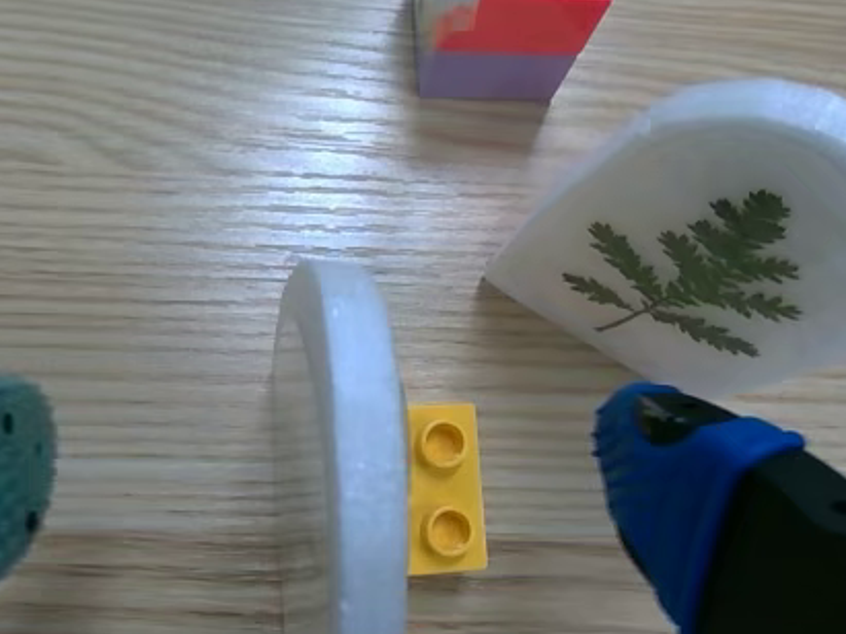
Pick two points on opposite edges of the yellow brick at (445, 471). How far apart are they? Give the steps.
Actual span ≈ 3.3 cm
Edge pixels: (444, 403), (449, 574)
Span in pixels = √((449 - 444)² + (574 - 403)²) = 171 px
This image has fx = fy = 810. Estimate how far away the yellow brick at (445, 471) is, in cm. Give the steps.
Depth = focal length · actual span / span in pixels = 810 · 3.3 / 171 = 15.6 cm
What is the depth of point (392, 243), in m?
0.184
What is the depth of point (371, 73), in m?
0.191
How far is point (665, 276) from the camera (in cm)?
14.1
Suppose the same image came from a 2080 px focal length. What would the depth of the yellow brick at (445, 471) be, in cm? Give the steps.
Depth = focal length · actual span / span in pixels = 2080 · 3.3 / 171 = 40.1 cm
